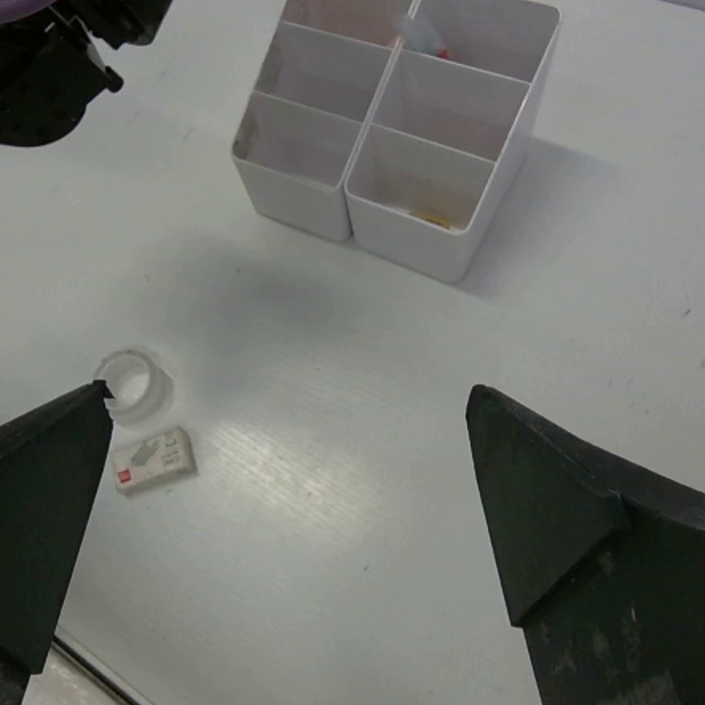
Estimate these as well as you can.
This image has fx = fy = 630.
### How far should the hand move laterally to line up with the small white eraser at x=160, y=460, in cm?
9.9 to the left

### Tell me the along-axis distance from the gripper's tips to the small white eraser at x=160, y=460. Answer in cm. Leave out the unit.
12.3

